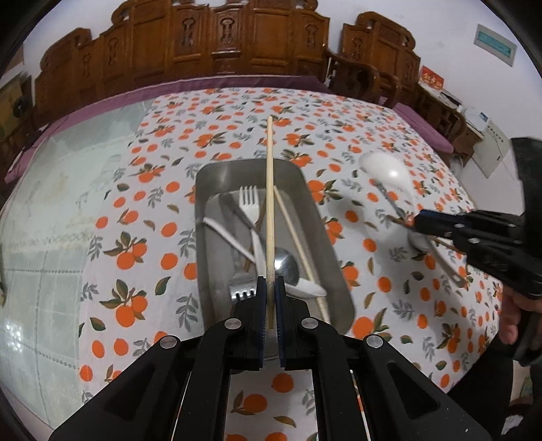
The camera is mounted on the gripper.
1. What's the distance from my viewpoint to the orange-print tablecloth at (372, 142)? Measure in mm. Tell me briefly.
The depth is 415 millimetres.
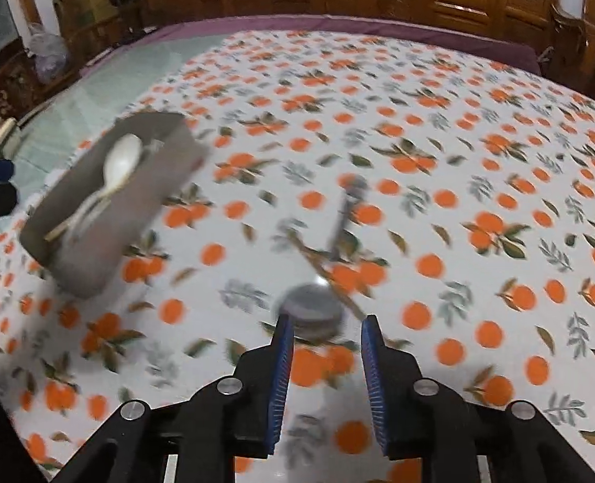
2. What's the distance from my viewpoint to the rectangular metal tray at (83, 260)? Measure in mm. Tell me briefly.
The depth is 229 millimetres.
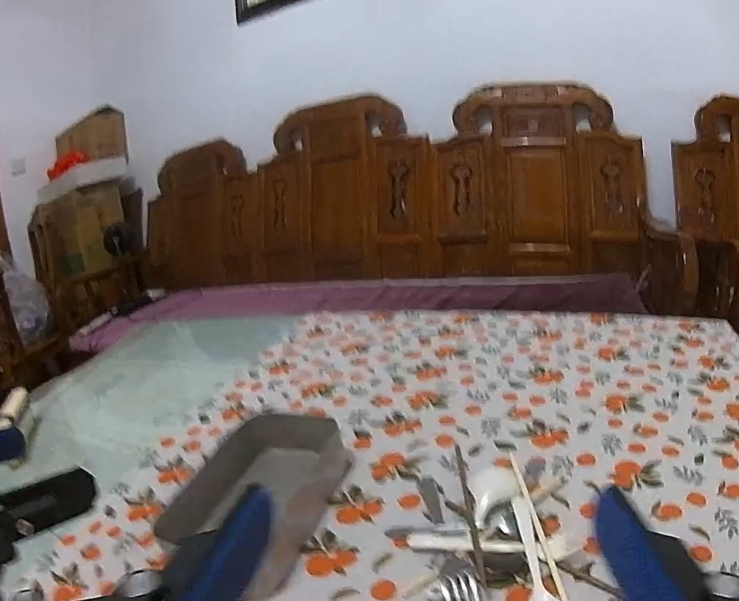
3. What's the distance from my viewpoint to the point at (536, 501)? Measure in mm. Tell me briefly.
The depth is 366 millimetres.
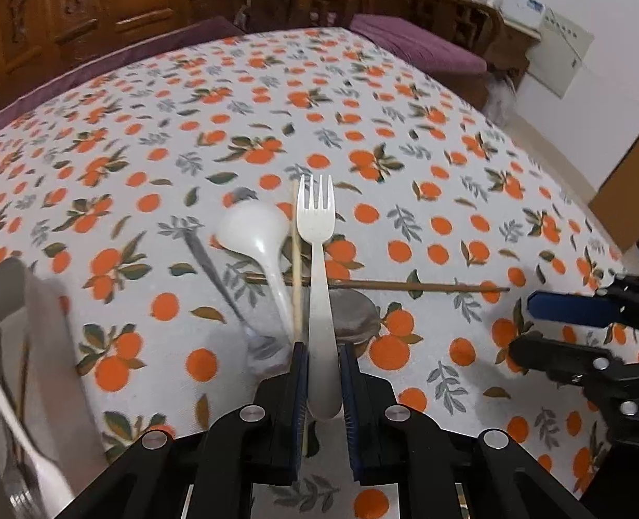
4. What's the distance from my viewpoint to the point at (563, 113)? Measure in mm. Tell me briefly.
The depth is 1149 millimetres.
